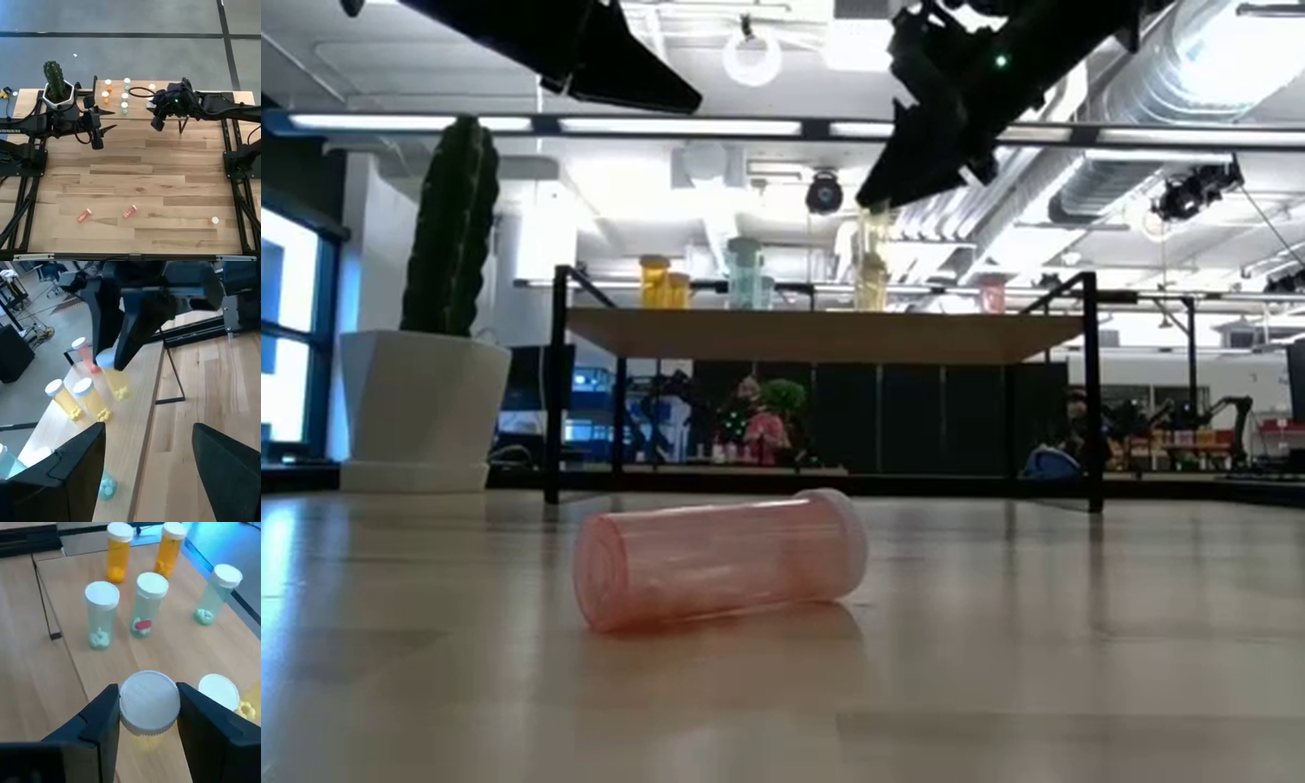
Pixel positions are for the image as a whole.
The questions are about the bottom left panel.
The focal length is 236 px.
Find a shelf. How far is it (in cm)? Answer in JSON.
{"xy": [72, 660], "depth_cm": 21.3}
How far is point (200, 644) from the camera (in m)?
0.243
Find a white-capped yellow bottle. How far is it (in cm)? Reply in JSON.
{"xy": [148, 706], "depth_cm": 9.3}
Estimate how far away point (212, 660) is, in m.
0.234
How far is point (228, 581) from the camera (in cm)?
21.1
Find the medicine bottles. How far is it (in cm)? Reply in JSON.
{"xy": [101, 615], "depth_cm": 18.4}
